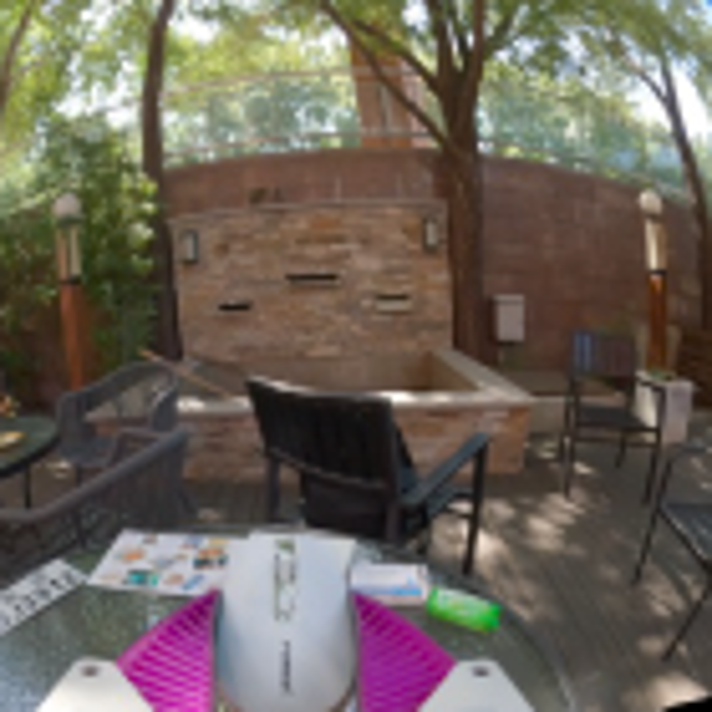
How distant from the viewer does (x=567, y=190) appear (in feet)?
13.911

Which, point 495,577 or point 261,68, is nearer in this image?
point 495,577

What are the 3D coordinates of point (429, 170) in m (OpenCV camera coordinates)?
(0.793, -1.880, 4.175)

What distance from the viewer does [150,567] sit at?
541 millimetres

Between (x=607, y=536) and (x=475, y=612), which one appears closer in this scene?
(x=475, y=612)

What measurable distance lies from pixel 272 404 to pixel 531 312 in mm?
3915

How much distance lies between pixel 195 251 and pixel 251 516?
290.1 centimetres

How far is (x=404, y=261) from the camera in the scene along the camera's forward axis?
165.32 inches

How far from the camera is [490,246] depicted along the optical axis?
14.147 ft

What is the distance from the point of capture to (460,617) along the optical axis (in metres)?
0.449

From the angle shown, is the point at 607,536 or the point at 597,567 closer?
the point at 597,567

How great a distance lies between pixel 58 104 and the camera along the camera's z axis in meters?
3.364

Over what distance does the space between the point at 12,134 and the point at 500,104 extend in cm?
517.4

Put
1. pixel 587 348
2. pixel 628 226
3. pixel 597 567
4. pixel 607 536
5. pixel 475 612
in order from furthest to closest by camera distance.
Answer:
pixel 628 226 > pixel 587 348 > pixel 607 536 > pixel 597 567 > pixel 475 612

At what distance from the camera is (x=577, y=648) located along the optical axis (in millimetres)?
1111

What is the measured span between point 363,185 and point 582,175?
8.312 feet

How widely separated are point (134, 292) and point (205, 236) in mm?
903

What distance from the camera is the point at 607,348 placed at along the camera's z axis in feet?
8.395

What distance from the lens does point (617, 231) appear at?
431.4cm

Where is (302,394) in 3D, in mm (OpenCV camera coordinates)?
(-129, 92, 1078)

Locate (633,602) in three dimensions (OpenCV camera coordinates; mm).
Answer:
(1164, 878, 1287)

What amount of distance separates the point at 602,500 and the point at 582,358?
878 millimetres

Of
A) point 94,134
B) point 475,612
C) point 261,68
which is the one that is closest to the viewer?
point 475,612
